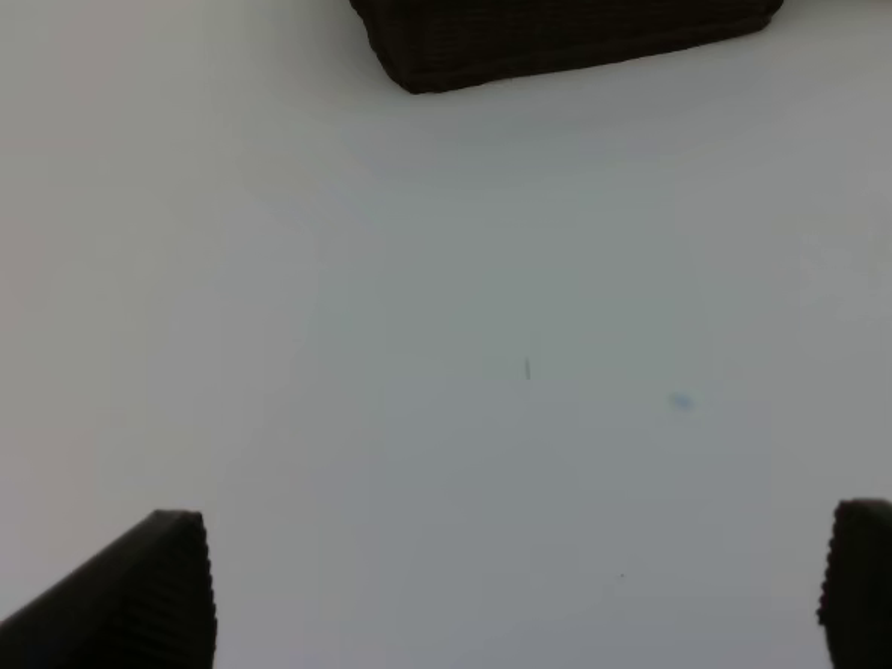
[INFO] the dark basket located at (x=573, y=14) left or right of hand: right
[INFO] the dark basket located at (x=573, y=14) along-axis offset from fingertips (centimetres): 44
